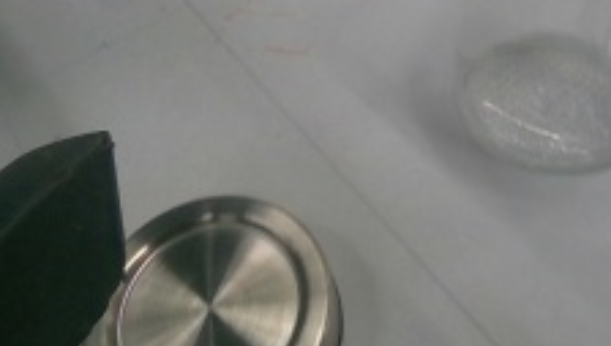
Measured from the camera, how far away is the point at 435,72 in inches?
9.37

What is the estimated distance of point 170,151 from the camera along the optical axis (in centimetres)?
23.4

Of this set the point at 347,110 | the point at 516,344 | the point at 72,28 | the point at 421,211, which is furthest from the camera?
the point at 72,28

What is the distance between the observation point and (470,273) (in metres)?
0.188

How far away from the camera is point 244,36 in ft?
0.871

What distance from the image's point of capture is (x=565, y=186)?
199mm

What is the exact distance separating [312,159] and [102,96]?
0.322ft

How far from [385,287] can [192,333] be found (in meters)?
0.060

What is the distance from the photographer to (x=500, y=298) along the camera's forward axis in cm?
18.1

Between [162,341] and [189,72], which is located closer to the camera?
[162,341]

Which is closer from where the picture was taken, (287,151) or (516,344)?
(516,344)

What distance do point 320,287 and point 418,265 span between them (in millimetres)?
36

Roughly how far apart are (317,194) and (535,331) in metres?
0.084

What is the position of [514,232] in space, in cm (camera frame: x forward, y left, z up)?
(19.2, -6.9, -2.0)

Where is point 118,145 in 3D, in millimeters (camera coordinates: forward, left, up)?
(239, 72, 11)

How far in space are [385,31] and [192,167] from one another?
10.2cm

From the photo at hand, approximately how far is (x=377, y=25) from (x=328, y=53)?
0.027m

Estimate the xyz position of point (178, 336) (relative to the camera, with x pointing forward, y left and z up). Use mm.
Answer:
(174, 35, -45)

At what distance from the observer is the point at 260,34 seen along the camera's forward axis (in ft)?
0.869

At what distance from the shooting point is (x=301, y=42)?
0.847 feet

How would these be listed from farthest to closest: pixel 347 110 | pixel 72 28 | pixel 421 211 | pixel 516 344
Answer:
pixel 72 28 > pixel 347 110 > pixel 421 211 > pixel 516 344

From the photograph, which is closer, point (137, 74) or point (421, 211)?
point (421, 211)

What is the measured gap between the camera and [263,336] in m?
0.169
